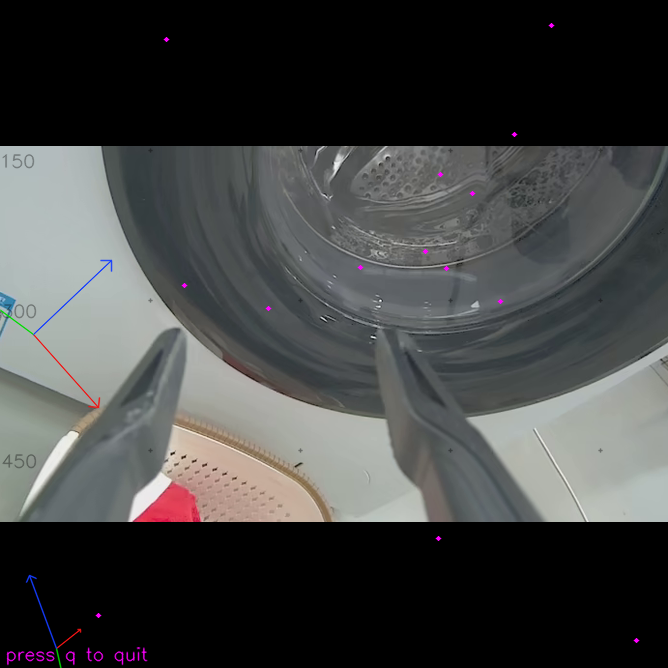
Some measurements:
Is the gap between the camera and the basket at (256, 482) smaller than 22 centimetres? no
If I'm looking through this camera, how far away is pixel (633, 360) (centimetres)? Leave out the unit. 45.9
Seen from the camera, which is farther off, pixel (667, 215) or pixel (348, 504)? pixel (348, 504)
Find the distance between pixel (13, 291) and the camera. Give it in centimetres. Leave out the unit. 39.8
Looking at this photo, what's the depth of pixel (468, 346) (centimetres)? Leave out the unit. 46.5
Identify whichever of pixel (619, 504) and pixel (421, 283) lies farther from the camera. pixel (619, 504)
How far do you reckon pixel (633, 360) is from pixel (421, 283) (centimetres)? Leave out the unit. 20.4
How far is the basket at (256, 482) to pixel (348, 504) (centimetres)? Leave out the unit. 22.8
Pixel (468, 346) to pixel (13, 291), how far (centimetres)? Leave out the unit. 42.6
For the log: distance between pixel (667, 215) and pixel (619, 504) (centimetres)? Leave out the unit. 130.6
